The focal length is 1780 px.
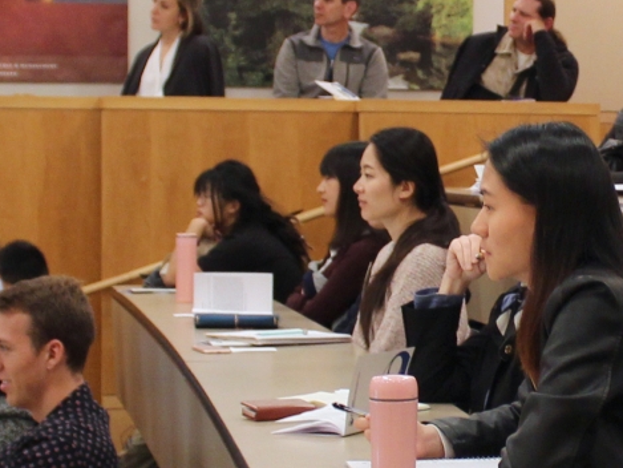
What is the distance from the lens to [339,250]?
211 inches

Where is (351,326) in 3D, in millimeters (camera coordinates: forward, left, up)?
(4939, -113, -254)

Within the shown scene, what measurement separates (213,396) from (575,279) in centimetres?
108

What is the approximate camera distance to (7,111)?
6977mm

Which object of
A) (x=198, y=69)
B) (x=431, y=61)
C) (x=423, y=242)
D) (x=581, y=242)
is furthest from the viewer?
(x=431, y=61)

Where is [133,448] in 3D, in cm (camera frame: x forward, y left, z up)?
(563, 54, -66)

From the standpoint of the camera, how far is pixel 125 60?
352 inches

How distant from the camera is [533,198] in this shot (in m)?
2.76

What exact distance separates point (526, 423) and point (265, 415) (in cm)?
82

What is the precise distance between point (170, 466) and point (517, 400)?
1.71 m

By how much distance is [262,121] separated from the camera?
704cm

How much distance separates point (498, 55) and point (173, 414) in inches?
152

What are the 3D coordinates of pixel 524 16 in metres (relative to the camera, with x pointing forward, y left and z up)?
(7.46, -0.90, 0.92)

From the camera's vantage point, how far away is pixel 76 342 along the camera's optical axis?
368 centimetres

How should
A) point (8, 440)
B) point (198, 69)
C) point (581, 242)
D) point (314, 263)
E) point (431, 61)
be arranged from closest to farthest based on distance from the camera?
point (581, 242)
point (8, 440)
point (314, 263)
point (198, 69)
point (431, 61)

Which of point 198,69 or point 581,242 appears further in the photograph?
point 198,69

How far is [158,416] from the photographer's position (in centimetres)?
483

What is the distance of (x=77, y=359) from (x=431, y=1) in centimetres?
577

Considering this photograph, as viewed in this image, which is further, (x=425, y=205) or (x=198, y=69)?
(x=198, y=69)

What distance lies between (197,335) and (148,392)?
2.01 ft

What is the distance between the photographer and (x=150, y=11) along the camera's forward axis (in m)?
8.82

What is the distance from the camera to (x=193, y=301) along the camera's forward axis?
206 inches

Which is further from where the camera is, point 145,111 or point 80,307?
point 145,111
